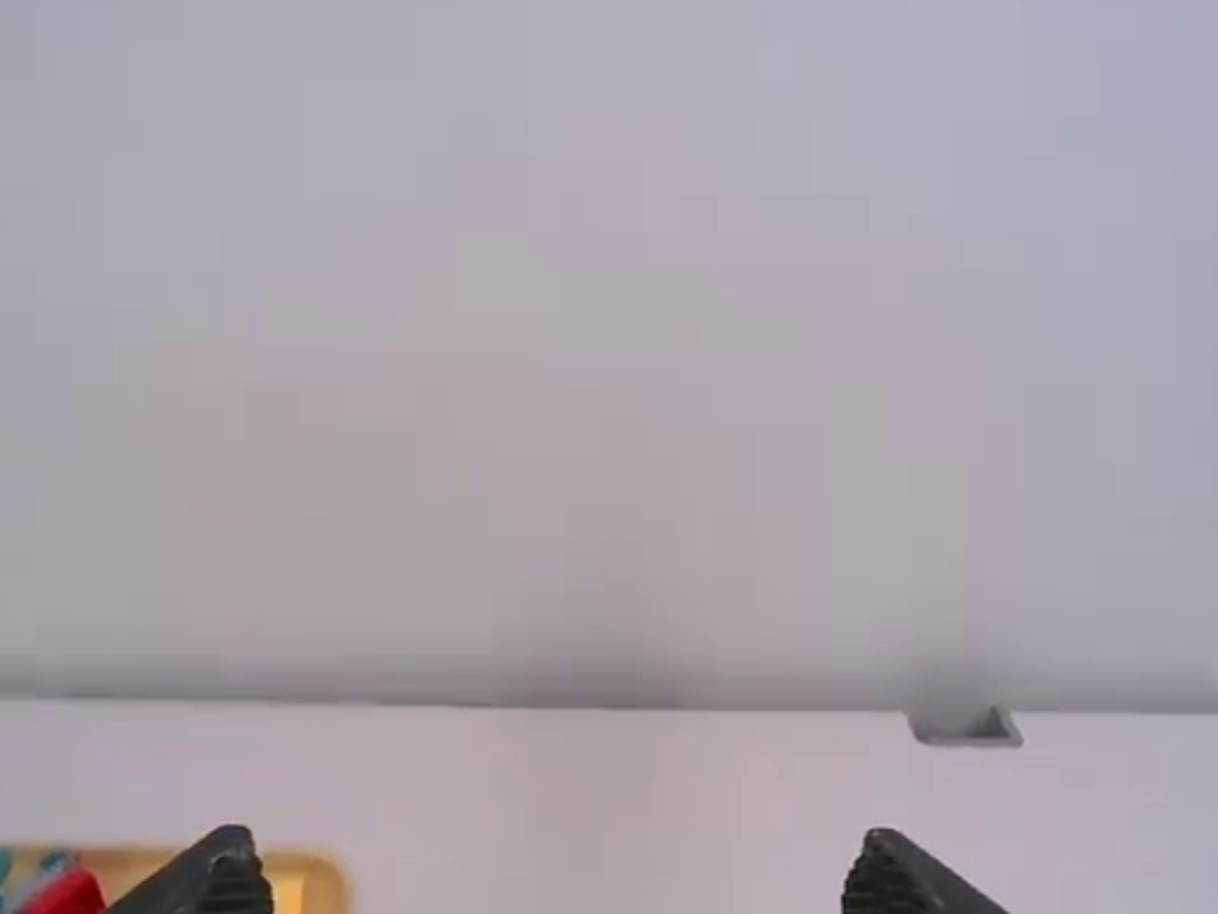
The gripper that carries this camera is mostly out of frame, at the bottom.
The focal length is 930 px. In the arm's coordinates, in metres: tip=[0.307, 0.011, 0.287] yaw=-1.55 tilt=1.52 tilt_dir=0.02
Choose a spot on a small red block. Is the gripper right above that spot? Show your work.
Small red block: at (67, 903)
Going straight down, the gripper lands: below the image
Error right in the image ≈ -0.238 m
Error up in the image ≈ 0.236 m
Image right, in the arm's axes = (cos(yaw), sin(yaw)) = (cos(-1.55), sin(-1.55)) = (0.021, -1.000)
Image up, in the arm's axes = (-sin(yaw), cos(yaw)) = (1.000, 0.021)
Move = error right × image right + error up × image up = -0.238 × (0.021, -1.000) + 0.236 × (1.000, 0.021) = (0.231, 0.243) m
Goal = tip + move = (0.307, 0.011) + (0.231, 0.243) = (0.538, 0.254) m
Distance to move = √(0.231² + 0.243²) = 0.335 m
Lined up (within 0.02 m)? 0.335 ≥ 0.02, so no
